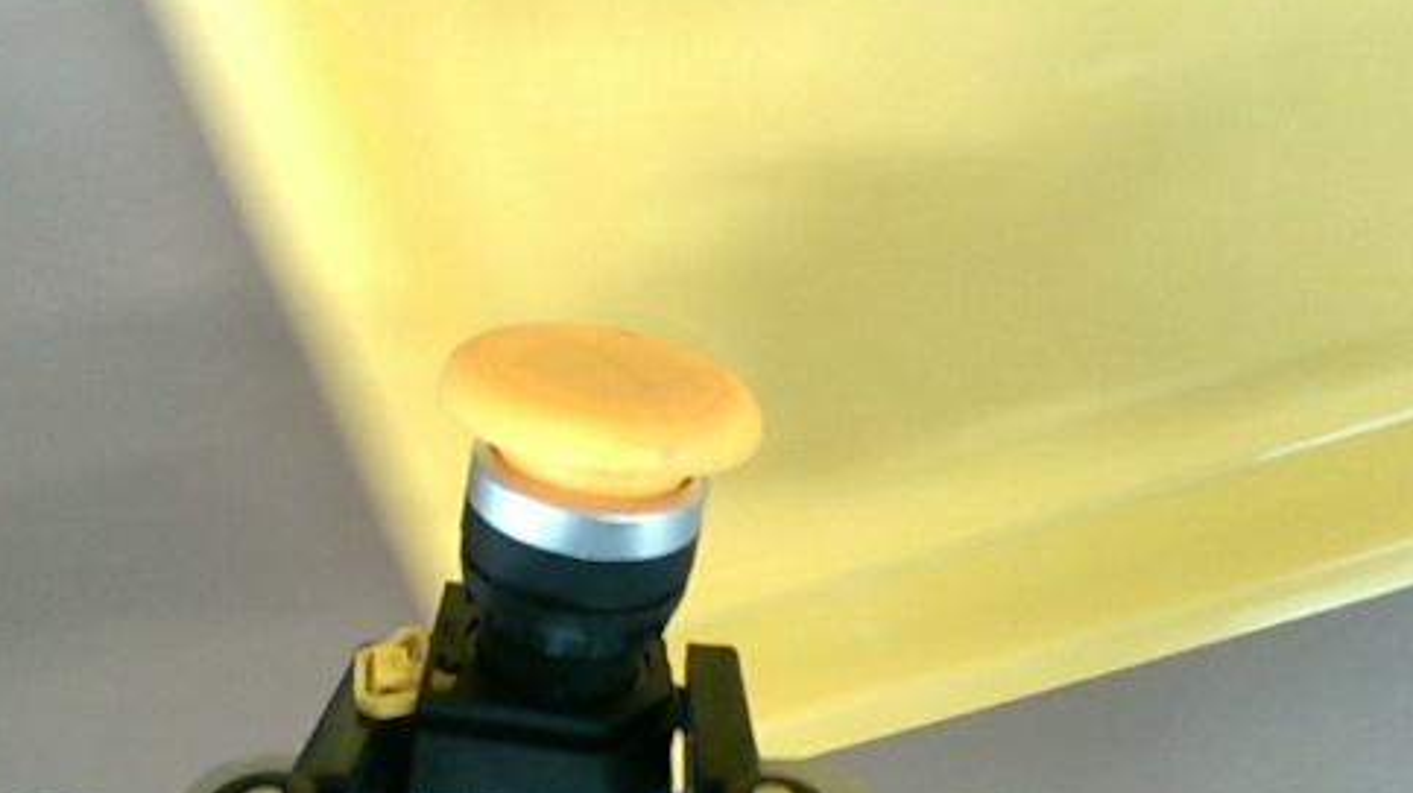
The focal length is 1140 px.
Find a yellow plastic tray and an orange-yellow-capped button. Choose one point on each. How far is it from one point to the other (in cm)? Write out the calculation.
Yellow plastic tray: at (993, 16), depth ≈ 23.3 cm
Orange-yellow-capped button: at (604, 411), depth ≈ 13.4 cm
Gap in the image plane ≈ 10.6 cm
Depth gap = 23.3 − 13.4 = 9.9 cm
Distance = √(gap in the image plane² + depth gap²) = √(10.6² + 9.9²) = 14.5 cm
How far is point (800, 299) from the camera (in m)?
0.254
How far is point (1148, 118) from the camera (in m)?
0.244
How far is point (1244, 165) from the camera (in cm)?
24.9
